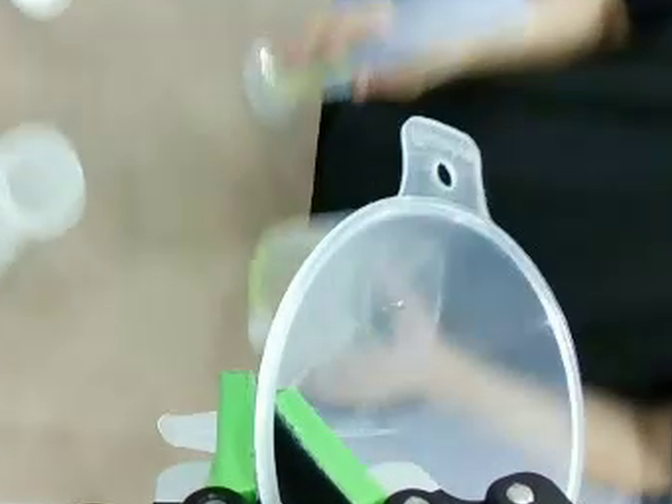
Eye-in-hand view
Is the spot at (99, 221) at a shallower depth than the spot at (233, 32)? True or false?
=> True.
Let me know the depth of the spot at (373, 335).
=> 17.3 cm.
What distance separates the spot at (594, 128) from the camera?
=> 61.1 cm.
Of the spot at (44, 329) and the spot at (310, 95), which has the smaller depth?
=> The spot at (44, 329).
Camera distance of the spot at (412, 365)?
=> 17.6 cm.
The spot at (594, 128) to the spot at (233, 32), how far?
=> 34.4 cm.
